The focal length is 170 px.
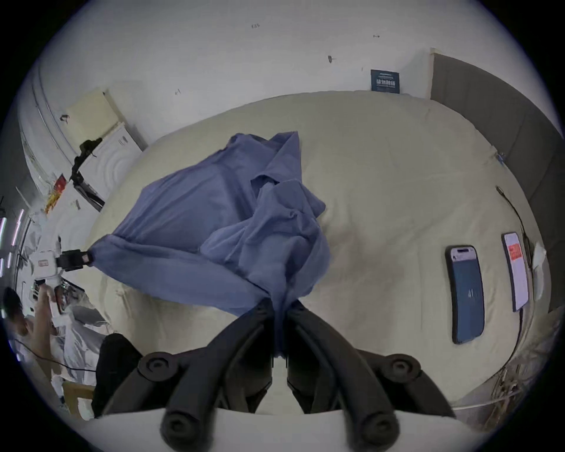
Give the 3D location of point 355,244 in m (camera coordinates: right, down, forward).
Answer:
(0.102, 0.025, 0.220)

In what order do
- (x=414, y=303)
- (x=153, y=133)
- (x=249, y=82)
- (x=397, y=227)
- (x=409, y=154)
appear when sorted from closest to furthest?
(x=414, y=303), (x=397, y=227), (x=409, y=154), (x=249, y=82), (x=153, y=133)

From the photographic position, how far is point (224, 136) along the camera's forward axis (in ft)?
1.735

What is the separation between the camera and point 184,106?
842 mm

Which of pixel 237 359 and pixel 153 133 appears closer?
pixel 237 359

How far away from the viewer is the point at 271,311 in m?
0.088

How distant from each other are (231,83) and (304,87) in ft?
1.415

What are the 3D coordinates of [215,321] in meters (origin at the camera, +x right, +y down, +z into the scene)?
(-0.099, 0.139, 0.207)

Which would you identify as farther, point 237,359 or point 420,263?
point 420,263

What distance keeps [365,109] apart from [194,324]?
0.744 meters

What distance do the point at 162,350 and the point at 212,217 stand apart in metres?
0.263

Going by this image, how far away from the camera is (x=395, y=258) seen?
0.194m

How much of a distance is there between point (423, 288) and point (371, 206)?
0.149 metres

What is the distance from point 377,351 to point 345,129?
1.561 feet

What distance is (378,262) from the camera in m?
0.199

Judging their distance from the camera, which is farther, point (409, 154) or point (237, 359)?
point (409, 154)

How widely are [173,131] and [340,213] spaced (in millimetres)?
1437

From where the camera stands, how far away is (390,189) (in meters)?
0.250

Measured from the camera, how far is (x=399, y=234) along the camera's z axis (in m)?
0.208

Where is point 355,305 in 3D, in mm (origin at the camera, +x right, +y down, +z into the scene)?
(90, 98, 180)

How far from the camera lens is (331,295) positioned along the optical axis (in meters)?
0.194

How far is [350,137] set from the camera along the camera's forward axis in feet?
1.157

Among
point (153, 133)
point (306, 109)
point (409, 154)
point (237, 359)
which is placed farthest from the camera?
point (153, 133)
